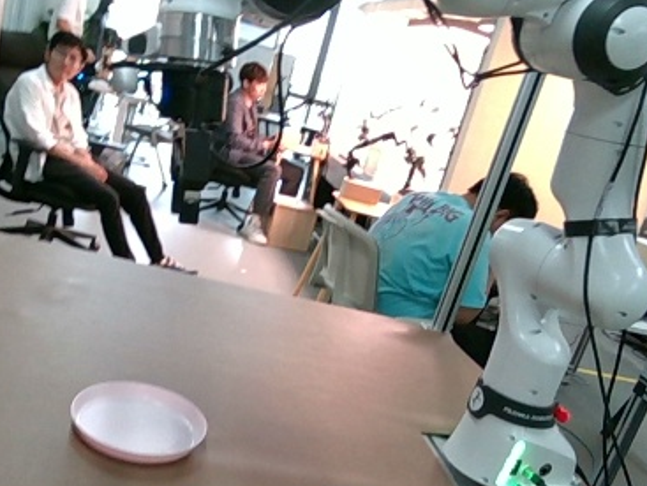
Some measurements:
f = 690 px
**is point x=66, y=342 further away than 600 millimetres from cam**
yep

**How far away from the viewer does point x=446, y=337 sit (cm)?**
173.1 centimetres

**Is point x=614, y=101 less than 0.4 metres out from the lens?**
nope

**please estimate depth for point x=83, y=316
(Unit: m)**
1.210 metres

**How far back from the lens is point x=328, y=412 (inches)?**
44.3 inches

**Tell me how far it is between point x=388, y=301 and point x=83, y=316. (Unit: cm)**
120.9 centimetres

